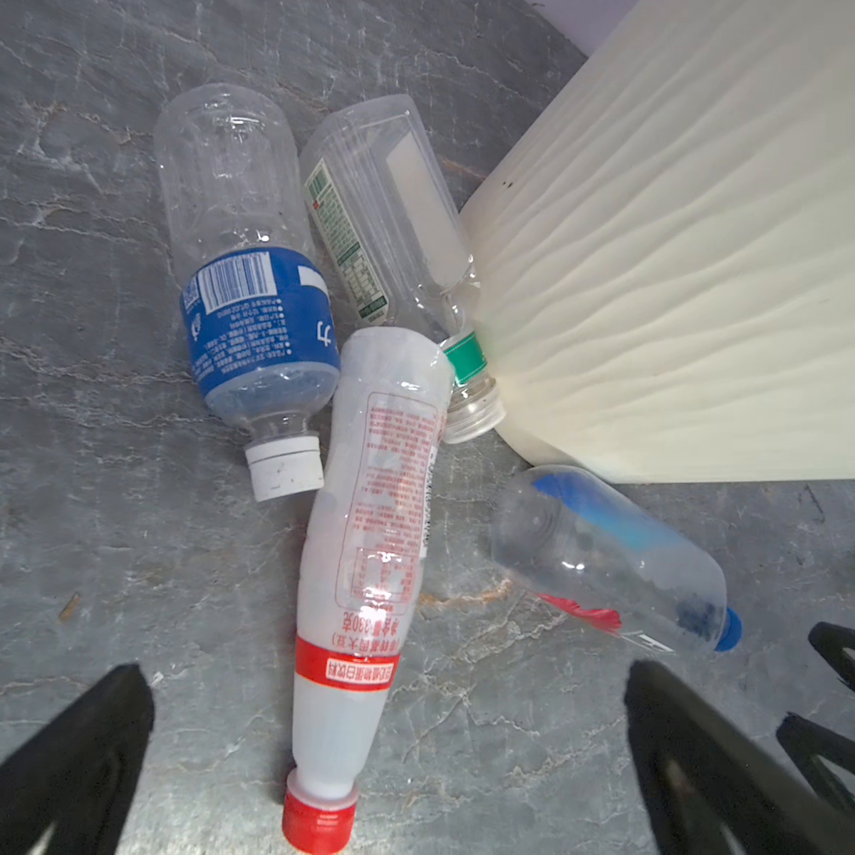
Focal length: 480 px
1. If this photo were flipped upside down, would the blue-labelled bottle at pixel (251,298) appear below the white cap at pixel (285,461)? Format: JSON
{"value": "yes"}
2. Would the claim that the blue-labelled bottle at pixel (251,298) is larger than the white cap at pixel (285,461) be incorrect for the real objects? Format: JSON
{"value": "no"}
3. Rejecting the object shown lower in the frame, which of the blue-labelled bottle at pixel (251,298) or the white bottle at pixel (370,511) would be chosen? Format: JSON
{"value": "the blue-labelled bottle"}
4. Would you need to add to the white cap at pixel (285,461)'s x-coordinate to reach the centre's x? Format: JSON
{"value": "yes"}
